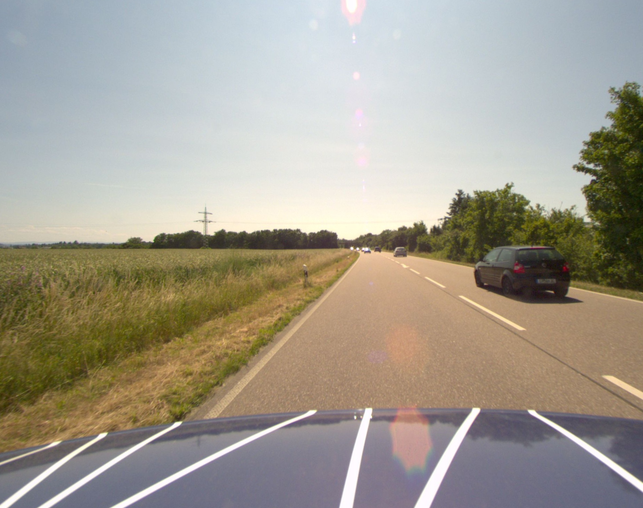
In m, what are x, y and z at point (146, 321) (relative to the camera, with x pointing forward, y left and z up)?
(6.51, 3.16, -1.26)

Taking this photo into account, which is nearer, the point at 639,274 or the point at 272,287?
the point at 639,274

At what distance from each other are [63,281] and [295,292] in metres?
6.71

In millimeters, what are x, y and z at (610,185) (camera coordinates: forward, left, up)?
(10005, -10497, 2479)

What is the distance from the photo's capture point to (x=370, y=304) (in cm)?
899

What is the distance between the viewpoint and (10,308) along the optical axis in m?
6.09

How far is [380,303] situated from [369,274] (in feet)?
31.3

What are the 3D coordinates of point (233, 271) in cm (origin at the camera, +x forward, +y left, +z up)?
(1171, 293, -59)

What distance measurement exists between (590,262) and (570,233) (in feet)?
36.5

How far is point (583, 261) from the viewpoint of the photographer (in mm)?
6543

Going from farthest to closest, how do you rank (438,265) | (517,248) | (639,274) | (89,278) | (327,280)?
(438,265)
(517,248)
(327,280)
(639,274)
(89,278)

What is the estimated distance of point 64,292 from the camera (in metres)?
7.07

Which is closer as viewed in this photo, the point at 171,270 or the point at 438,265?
the point at 171,270

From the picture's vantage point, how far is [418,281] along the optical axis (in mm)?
14110

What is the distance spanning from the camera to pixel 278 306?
997cm

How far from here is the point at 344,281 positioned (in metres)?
15.8

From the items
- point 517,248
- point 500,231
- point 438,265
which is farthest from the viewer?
point 438,265

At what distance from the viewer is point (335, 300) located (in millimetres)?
10277

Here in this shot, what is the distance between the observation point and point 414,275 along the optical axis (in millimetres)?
16754

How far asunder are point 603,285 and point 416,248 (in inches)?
2332

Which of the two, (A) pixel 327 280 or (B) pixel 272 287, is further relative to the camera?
(A) pixel 327 280

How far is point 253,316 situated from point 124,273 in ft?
12.2

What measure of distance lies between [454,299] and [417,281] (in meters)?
4.73
